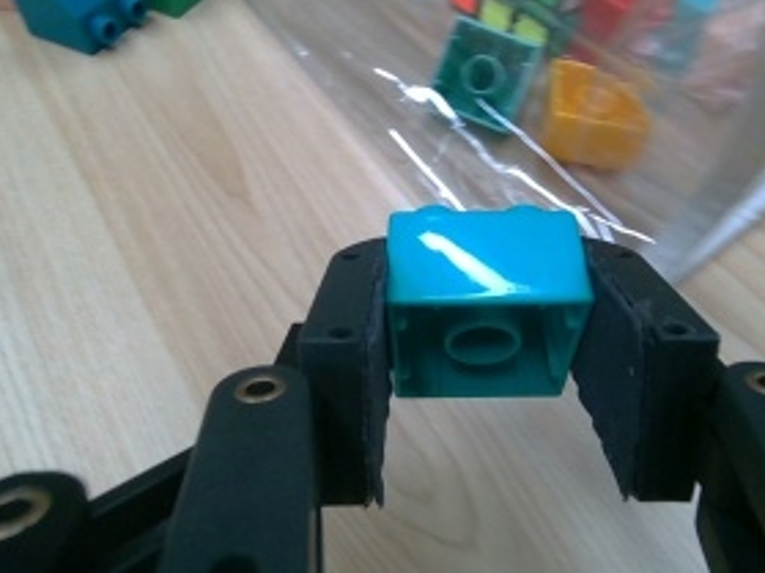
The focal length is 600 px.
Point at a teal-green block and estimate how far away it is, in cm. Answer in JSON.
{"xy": [486, 291], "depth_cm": 9.0}
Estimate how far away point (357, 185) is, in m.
0.196
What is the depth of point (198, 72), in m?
0.222
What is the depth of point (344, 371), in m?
0.071
